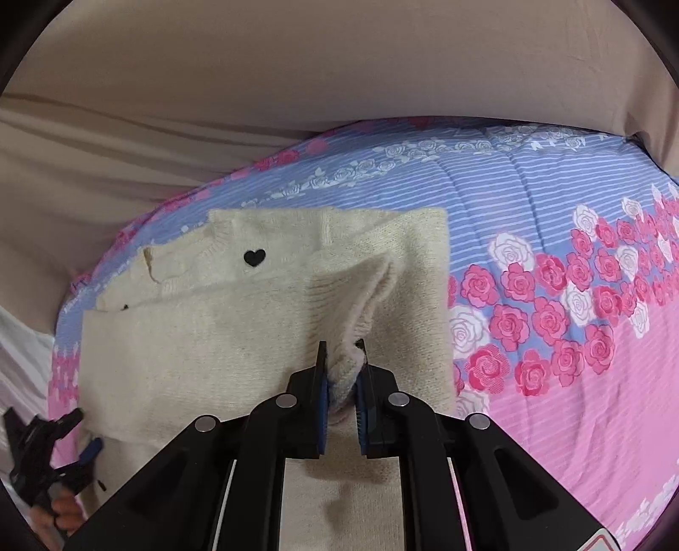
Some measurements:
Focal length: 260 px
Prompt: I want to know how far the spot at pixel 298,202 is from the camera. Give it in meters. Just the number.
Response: 0.252

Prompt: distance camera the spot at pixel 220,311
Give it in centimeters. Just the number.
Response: 21.5

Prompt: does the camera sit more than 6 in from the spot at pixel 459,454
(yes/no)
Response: No

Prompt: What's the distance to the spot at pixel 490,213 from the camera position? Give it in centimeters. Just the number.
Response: 18.3

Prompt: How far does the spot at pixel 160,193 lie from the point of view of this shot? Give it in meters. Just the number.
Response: 0.330

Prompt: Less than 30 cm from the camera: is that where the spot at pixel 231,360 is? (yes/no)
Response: Yes

